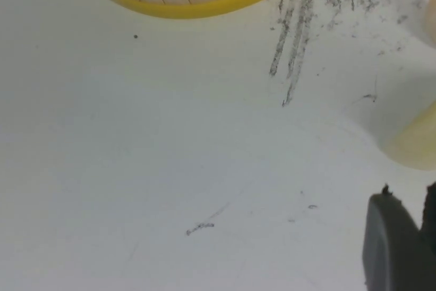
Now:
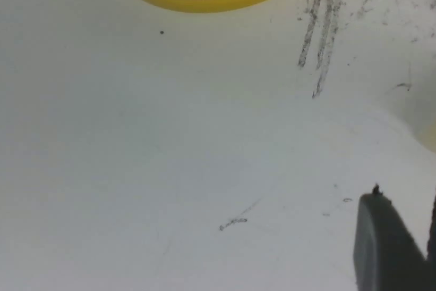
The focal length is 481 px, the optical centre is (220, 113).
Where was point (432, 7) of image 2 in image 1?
[399, 22]
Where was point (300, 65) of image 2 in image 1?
[271, 74]
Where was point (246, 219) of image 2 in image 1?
[213, 225]
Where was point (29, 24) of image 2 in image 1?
[1, 23]
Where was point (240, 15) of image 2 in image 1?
[214, 22]
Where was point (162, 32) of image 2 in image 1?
[135, 36]
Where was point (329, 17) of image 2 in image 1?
[301, 28]
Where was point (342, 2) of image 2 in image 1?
[314, 14]
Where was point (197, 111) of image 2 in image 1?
[168, 116]
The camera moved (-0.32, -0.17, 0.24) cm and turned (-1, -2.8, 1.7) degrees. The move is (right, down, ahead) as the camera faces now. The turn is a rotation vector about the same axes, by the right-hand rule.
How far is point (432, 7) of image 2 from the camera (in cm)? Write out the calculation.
Same point in image 1: (399, 22)
Lens distortion: small
Corrected for the turn = (399, 22) rotated by (1, 2.8, -1.7) degrees = (424, 6)
Parallax in x = 424 − 432 = -8 px, too small to triangulate
Estimated depth ≈ 27.7 cm
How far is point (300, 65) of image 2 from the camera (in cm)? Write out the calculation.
Same point in image 1: (271, 74)
Lens distortion: small
Corrected for the turn = (271, 74) rotated by (1, 2.8, -1.7) degrees = (294, 63)
Parallax in x = 294 − 300 = -6 px, too small to triangulate
Estimated depth ≈ 28.9 cm
